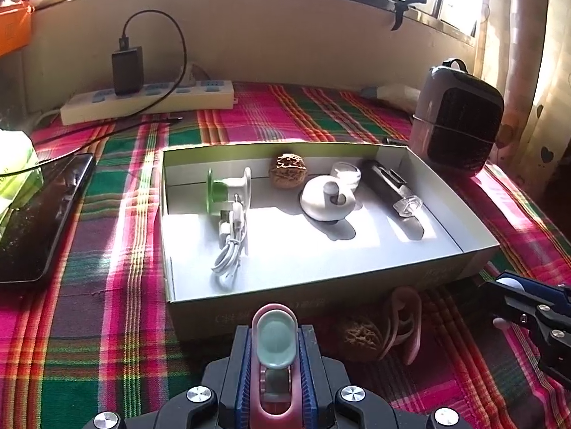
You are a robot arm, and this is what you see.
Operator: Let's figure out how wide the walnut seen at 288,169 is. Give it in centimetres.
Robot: Somewhere near 3.1 centimetres.
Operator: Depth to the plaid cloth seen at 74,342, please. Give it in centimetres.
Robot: It's roughly 14.3 centimetres from the lens.
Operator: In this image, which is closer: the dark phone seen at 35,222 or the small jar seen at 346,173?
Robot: the dark phone
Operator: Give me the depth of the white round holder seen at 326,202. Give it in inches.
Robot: It's 8.9 inches away.
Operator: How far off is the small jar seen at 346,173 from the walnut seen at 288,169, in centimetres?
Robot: The distance is about 5.5 centimetres.
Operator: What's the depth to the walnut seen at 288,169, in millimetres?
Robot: 240 millimetres or so.
